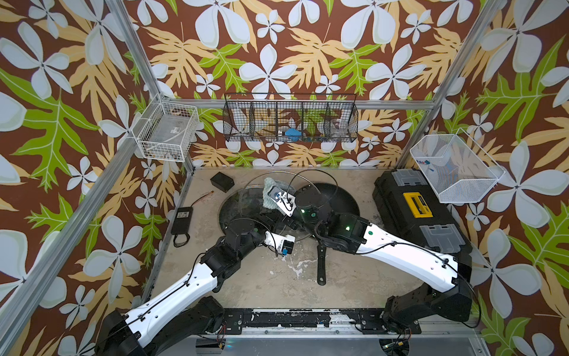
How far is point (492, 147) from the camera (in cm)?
69.1
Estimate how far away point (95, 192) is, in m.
0.60
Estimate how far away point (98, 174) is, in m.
0.64
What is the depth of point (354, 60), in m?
0.83
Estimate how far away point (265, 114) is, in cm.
98.7
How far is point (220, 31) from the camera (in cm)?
75.6
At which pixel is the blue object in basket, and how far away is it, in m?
(294, 134), 0.952 m
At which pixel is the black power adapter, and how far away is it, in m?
(182, 221), 1.001 m
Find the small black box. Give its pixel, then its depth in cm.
(220, 180), 114.6 cm
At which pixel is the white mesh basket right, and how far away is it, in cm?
(458, 170), 83.2 cm
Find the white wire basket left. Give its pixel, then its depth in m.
(166, 131), 0.871 m
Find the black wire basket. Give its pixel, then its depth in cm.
(304, 118), 99.6 cm
